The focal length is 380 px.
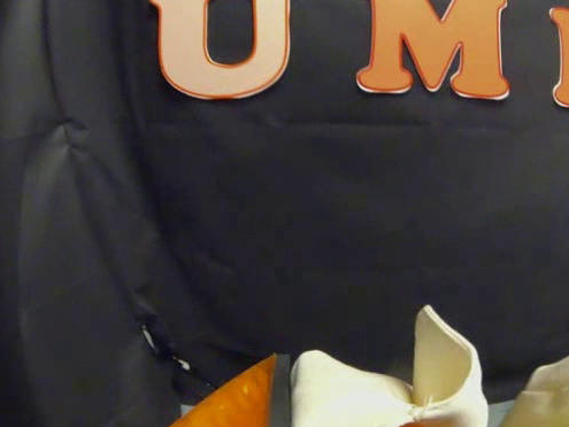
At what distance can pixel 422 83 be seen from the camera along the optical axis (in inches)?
26.00

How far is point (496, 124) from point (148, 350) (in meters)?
1.119

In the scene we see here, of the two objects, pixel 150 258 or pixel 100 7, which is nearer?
pixel 100 7

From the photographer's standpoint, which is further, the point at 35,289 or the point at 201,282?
the point at 201,282

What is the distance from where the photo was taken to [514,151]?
710 millimetres

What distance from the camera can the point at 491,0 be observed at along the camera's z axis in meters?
0.558

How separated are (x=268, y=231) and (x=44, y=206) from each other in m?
0.491

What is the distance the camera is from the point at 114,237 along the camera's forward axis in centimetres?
80.4

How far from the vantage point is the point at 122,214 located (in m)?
0.805

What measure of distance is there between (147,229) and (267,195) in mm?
317

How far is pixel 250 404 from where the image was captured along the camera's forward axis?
106mm

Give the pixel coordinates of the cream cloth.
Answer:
[363,404]

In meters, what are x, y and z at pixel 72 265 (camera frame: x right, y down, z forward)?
(-0.455, 0.134, 0.694)

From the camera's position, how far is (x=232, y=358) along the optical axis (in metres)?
1.074

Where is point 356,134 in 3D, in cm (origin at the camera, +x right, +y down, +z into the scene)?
(14.7, -18.1, 71.6)

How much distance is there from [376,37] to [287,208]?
44.6 centimetres

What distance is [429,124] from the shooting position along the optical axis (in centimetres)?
70.1
